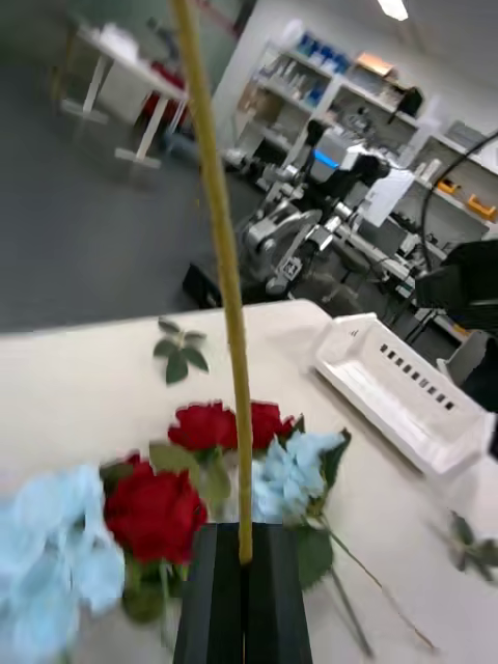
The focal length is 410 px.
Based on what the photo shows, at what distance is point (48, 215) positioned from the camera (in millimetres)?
2509

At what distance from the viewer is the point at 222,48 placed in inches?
230.40

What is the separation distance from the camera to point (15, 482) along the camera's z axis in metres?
0.374

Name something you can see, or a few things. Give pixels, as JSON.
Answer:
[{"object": "stem", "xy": [224, 269]}]

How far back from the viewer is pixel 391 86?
17.393ft

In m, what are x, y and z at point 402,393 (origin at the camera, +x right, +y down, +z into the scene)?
(0.380, 0.151, 0.994)

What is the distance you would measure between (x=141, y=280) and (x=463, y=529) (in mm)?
2145

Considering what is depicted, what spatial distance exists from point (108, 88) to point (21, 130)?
7.732 feet

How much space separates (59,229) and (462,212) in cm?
479.4

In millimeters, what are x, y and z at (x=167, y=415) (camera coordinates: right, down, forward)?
(-106, 112, 545)

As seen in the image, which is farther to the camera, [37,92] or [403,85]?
[403,85]

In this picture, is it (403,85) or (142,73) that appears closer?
(142,73)

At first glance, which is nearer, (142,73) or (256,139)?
(142,73)

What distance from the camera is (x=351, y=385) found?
2.687 feet

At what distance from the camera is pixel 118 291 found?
2.252 metres

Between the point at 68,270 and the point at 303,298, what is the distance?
82.57 inches

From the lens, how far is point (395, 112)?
209.59 inches

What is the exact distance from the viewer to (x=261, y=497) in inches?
15.91
